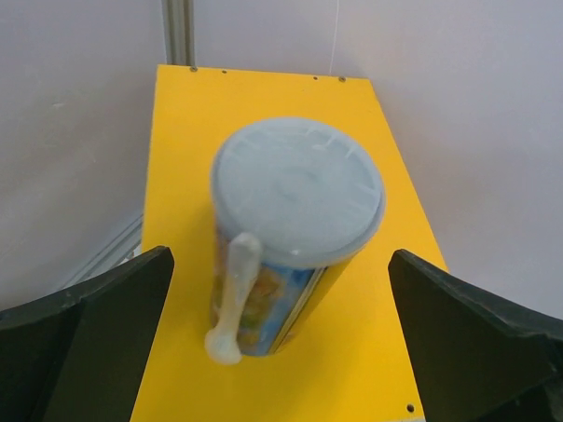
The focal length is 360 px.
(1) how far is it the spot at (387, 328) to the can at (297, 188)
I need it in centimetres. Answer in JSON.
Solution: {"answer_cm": 17.3}
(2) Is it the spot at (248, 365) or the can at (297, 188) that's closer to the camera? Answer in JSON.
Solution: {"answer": "can at (297, 188)"}
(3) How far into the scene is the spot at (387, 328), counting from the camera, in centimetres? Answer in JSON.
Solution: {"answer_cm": 25.4}
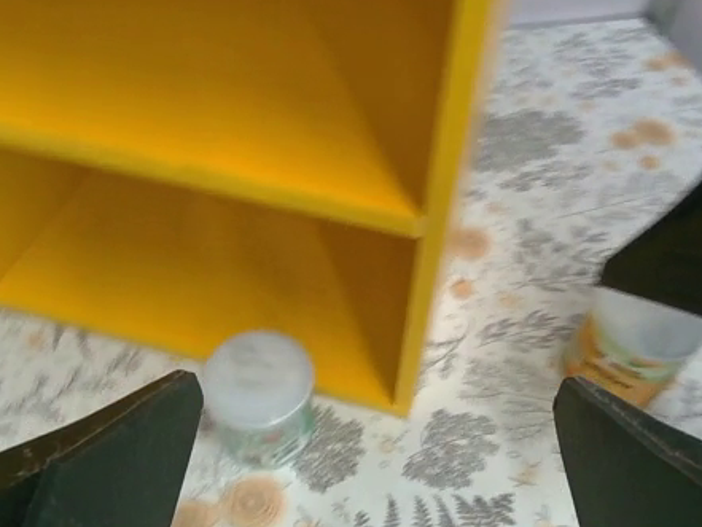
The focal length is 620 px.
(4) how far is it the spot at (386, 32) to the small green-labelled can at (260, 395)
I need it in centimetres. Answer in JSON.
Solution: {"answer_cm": 24.1}
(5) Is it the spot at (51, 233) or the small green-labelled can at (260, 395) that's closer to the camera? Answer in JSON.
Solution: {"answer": "small green-labelled can at (260, 395)"}
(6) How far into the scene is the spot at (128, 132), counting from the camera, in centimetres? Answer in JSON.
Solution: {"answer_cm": 32.7}
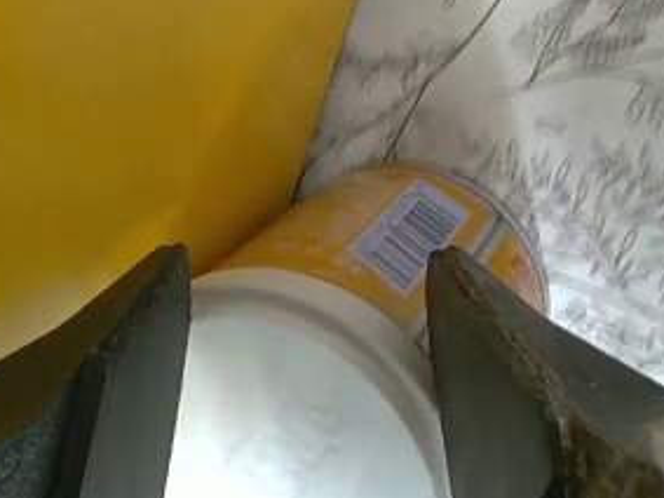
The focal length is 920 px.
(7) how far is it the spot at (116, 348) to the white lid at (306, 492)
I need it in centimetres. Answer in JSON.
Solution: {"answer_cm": 6.5}
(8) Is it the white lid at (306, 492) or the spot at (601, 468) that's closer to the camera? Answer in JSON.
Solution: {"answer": "spot at (601, 468)"}
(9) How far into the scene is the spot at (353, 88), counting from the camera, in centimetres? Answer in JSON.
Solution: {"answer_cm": 20.5}
